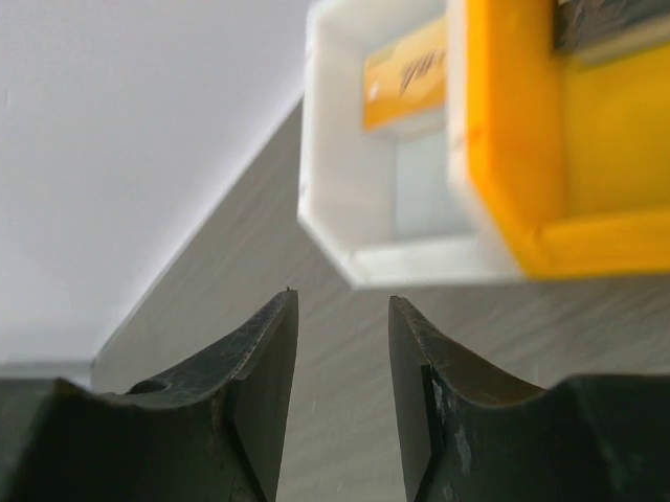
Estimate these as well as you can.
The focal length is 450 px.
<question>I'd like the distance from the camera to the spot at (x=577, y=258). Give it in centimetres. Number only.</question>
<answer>18.4</answer>
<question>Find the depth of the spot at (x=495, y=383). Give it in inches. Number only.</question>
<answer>2.9</answer>
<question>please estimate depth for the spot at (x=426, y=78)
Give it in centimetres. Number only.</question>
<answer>26.2</answer>
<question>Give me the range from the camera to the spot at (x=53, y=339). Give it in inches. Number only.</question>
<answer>32.6</answer>
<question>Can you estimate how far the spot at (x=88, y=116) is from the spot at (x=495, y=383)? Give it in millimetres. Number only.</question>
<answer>450</answer>
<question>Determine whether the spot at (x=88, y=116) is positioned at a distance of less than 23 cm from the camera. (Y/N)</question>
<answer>N</answer>
